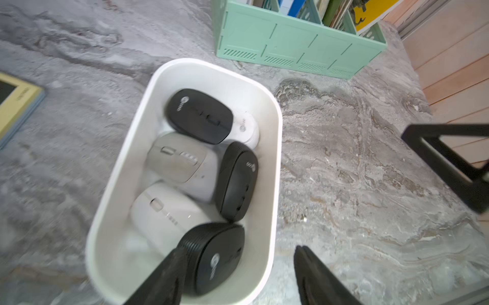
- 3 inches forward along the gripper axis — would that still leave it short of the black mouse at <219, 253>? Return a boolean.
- false
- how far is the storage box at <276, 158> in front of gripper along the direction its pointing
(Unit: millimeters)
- 122 millimeters
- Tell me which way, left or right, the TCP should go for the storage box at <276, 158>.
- right
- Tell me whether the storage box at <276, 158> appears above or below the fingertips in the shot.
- above
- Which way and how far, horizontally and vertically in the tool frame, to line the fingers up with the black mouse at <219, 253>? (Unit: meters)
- 0.02 meters to the left, 0.07 meters down
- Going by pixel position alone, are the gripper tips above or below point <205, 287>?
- above
